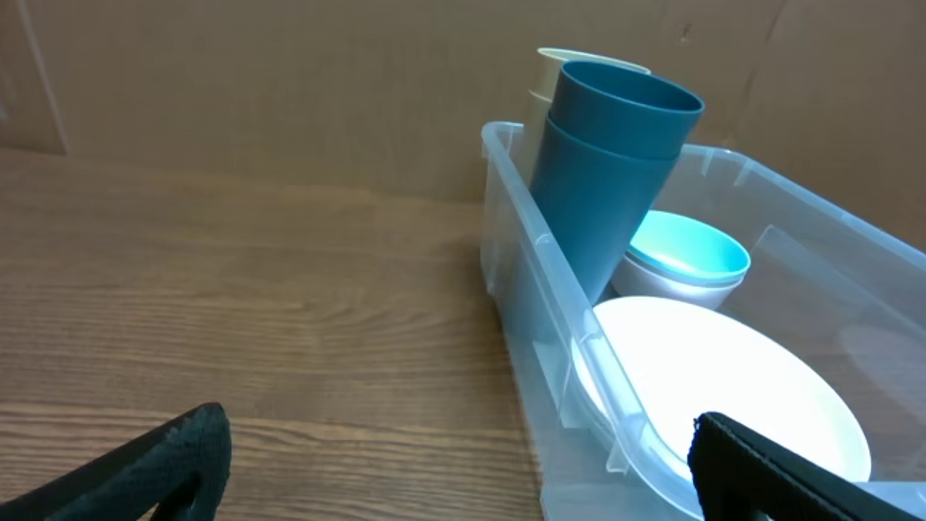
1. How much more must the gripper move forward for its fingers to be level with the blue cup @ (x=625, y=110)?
19.5cm
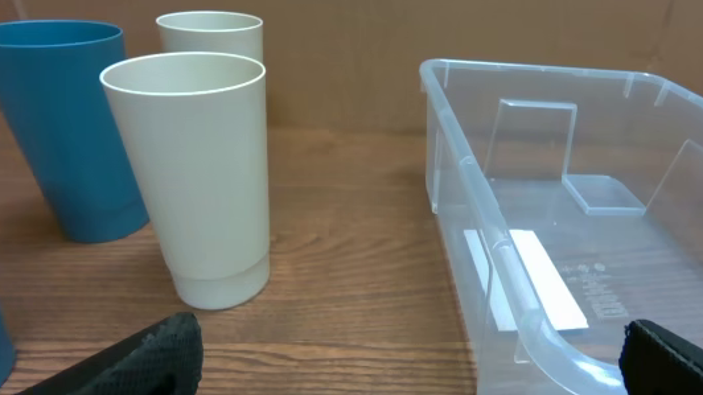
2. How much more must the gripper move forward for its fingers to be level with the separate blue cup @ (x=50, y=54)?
21.5cm
